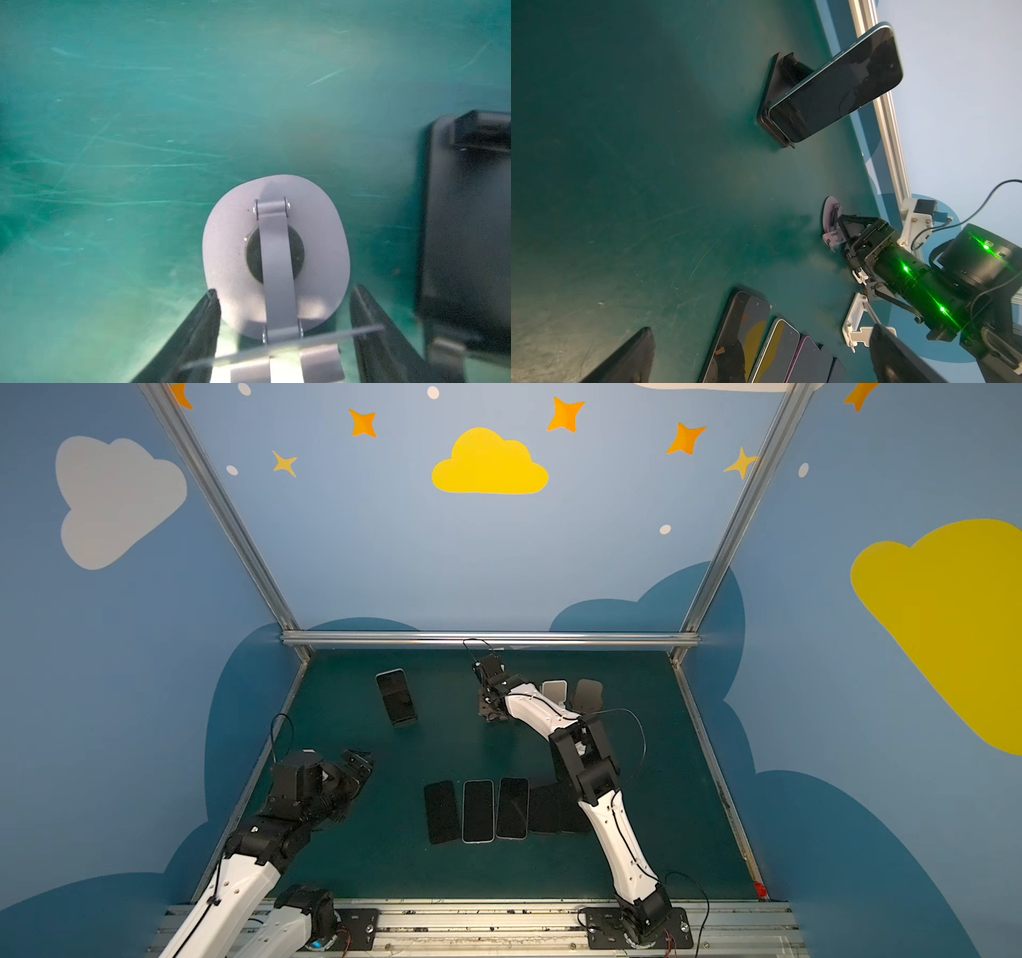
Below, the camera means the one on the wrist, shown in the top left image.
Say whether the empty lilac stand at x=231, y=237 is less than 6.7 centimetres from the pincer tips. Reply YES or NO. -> YES
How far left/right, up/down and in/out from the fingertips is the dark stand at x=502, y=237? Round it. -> For the jaws to reach the dark stand at x=502, y=237, they need to travel 12 centimetres to the right, 1 centimetre up and 3 centimetres forward.
